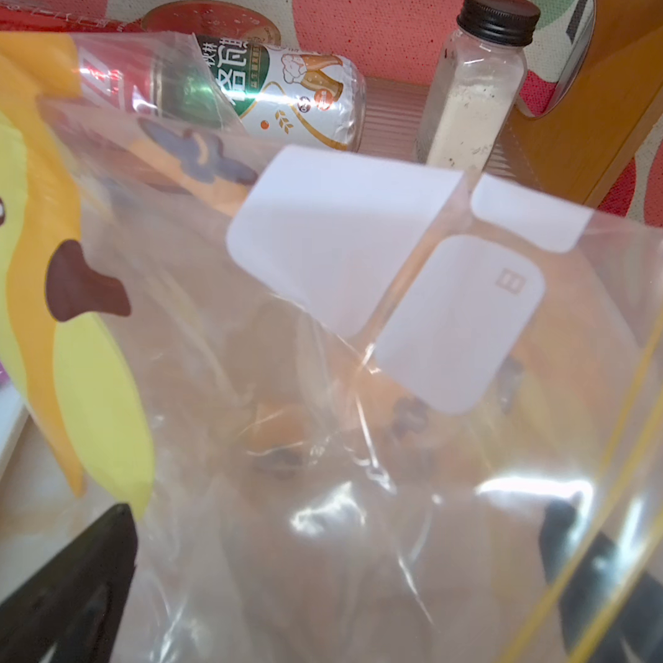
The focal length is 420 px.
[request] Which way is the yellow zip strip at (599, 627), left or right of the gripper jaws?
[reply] right
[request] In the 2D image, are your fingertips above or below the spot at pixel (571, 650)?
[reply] above
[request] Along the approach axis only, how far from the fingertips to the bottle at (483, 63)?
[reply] 0.202 metres
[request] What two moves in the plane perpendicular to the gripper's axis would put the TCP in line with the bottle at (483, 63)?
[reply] 0.081 metres right, then 0.090 metres up
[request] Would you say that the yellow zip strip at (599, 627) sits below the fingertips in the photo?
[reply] yes
